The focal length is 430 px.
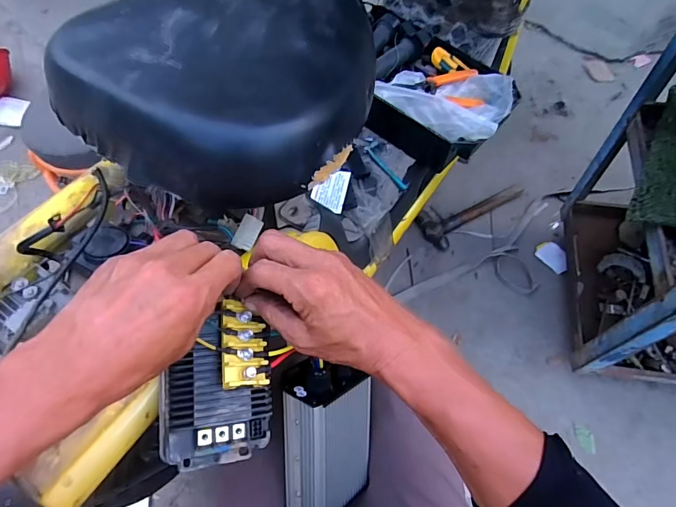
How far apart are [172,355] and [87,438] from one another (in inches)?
5.41

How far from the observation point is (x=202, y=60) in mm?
353

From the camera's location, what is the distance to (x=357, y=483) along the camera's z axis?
0.488m

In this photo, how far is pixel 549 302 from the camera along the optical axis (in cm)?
98.6

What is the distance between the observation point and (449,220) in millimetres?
1066

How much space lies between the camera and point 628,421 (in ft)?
2.813

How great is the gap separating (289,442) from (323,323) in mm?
196

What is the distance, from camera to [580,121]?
119.6cm

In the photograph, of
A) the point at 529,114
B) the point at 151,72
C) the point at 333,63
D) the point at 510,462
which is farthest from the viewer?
the point at 529,114

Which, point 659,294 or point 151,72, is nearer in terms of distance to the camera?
point 151,72

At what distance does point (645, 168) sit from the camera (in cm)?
65.2

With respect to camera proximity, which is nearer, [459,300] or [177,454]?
[177,454]

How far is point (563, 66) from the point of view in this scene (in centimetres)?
124.5

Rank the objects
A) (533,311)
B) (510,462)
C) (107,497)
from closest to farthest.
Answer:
(510,462) < (107,497) < (533,311)

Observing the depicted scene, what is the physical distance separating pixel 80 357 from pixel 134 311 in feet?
0.127

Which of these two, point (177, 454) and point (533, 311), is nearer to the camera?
point (177, 454)

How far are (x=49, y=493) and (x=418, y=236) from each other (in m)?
0.894

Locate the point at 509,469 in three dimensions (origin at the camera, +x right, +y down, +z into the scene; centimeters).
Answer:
(11.8, 14.9, 29.8)

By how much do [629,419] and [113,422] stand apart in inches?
36.82

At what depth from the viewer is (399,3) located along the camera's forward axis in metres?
0.869

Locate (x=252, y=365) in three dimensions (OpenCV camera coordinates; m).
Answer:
(-0.072, 0.093, 0.362)

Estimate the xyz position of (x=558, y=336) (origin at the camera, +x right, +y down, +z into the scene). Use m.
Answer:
(0.487, 0.184, 0.954)

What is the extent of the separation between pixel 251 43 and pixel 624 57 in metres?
1.316
